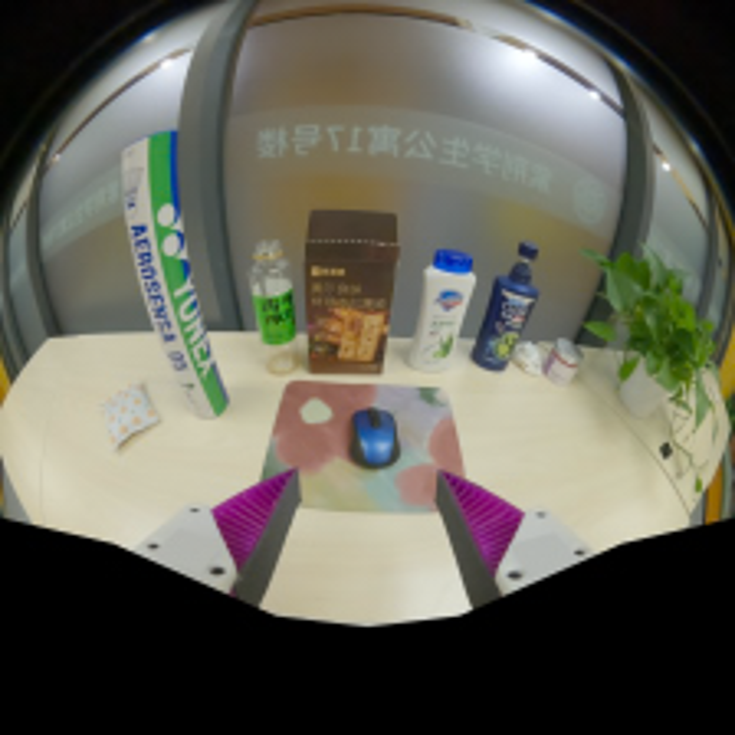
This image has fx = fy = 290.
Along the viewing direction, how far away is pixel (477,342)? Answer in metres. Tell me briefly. Measured from the camera, pixel (477,342) is 0.492 m away.
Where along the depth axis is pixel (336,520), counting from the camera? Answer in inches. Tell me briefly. Pixel (336,520) has a depth from the camera of 11.4 in.
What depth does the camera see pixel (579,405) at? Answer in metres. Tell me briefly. The z-distance from the camera to pixel (579,405) is 0.442 m.
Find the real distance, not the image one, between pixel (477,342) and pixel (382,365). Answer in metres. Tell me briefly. A string stretched from pixel (477,342) to pixel (382,365) would measure 0.183 m.
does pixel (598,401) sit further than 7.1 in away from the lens yep
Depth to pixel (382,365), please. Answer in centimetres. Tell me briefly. From the viewpoint of this photo, pixel (382,365) is 45.6 cm away.
